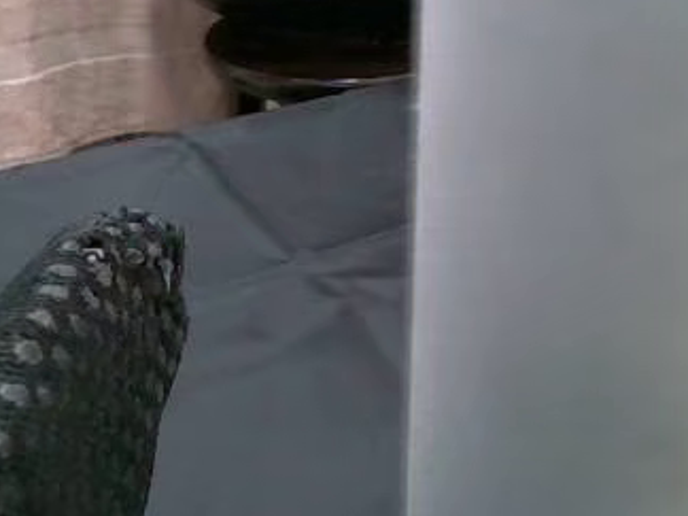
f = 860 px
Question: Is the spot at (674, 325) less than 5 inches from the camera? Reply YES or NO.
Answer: YES.

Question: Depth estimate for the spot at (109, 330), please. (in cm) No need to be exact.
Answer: 8 centimeters.

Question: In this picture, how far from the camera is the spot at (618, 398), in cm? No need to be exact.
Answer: 7 centimeters.

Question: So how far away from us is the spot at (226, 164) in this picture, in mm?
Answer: 452 millimeters.

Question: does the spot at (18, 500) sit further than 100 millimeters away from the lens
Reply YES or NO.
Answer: NO.

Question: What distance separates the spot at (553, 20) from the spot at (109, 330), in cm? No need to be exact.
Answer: 5 centimeters.

